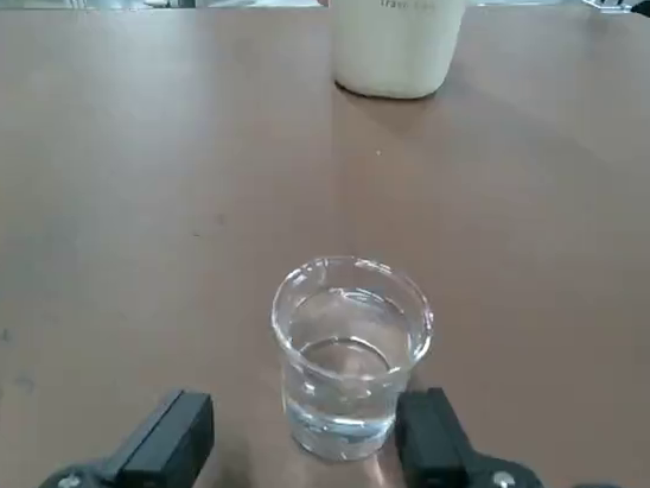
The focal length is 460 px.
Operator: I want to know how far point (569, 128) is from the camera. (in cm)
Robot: ~44.4 centimetres
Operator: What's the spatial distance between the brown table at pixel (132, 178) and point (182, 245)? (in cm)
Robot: ~8.8 centimetres
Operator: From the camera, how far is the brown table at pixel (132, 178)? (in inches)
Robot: ~13.5 inches
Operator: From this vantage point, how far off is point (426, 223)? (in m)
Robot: ~0.321 metres
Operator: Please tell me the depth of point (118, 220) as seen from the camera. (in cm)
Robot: ~30.9 centimetres
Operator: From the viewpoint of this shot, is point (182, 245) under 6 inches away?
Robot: no
